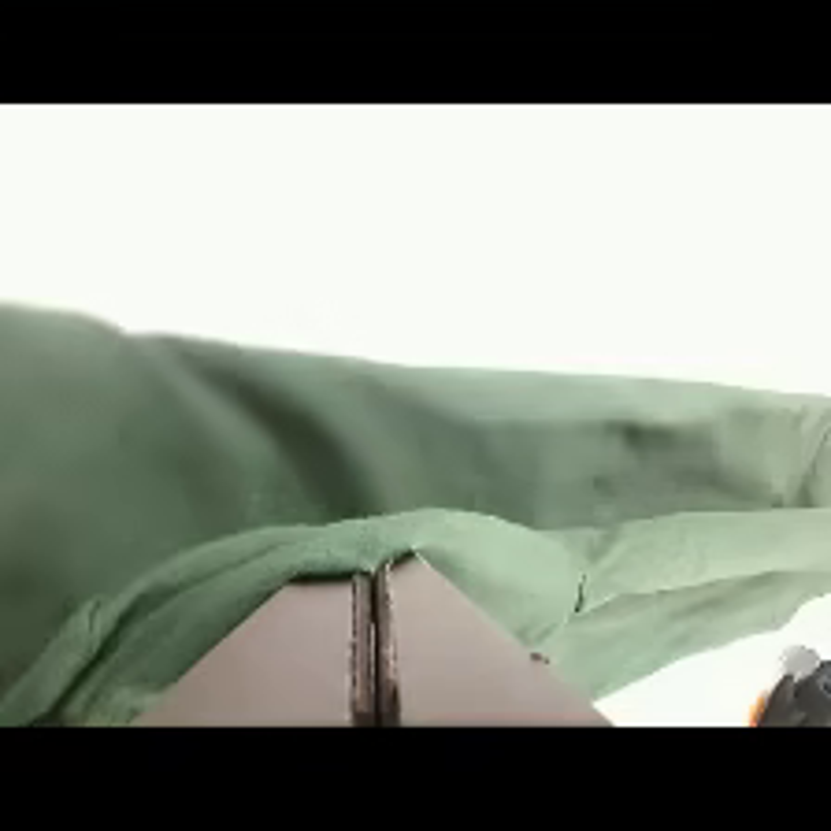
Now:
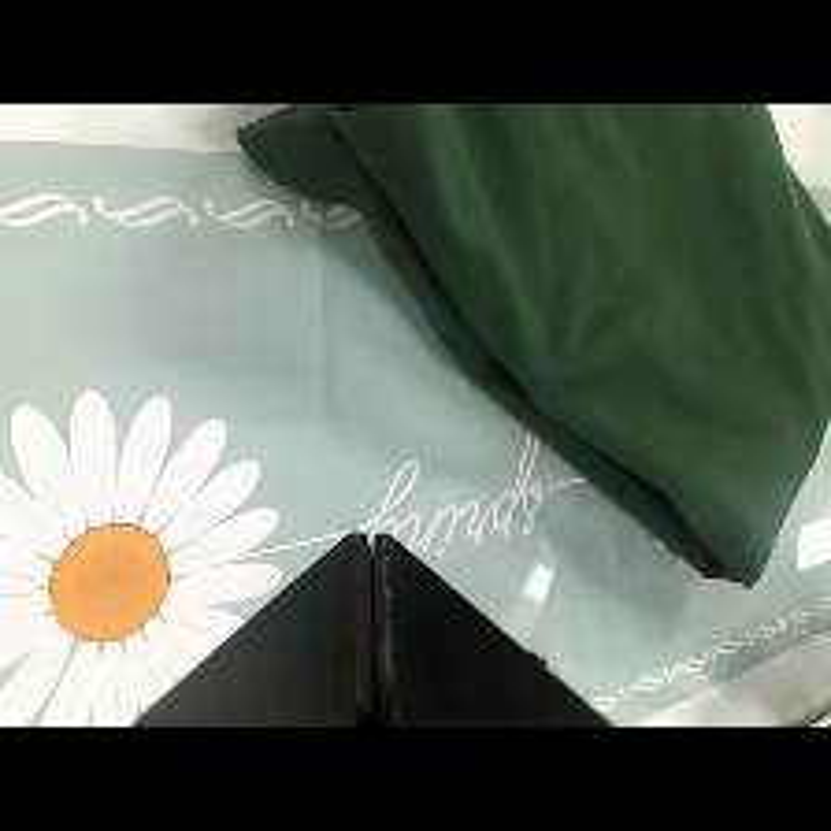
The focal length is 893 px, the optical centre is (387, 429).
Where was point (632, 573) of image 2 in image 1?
out of view
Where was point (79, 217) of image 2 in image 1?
out of view
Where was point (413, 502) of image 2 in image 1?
out of view
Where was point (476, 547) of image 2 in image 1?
out of view
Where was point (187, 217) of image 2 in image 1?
out of view
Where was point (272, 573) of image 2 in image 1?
out of view
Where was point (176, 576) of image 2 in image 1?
out of view
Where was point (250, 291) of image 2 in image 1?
out of view
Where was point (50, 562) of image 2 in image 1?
out of view
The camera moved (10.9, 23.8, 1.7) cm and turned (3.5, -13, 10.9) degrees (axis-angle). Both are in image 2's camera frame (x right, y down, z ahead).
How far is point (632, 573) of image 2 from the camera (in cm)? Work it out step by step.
In image 1: out of view, so can't triangulate
Depth ≈ 42.4 cm
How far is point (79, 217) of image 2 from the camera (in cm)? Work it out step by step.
In image 1: out of view, so can't triangulate
Depth ≈ 25.8 cm
